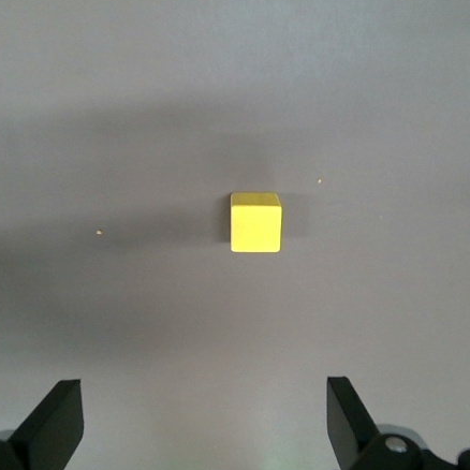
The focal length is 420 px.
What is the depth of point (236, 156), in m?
0.433
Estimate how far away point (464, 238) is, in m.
0.468
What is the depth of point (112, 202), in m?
0.450
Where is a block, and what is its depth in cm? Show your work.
Pixel: (255, 222)
Edge pixels: (255, 192), (255, 252)
Size in pixels = 252 − 192 = 60 px
Real size ≈ 6.4 cm
Distance = focal length × real size / size in pixels = 420 × 6.4 / 60 = 44.8 cm
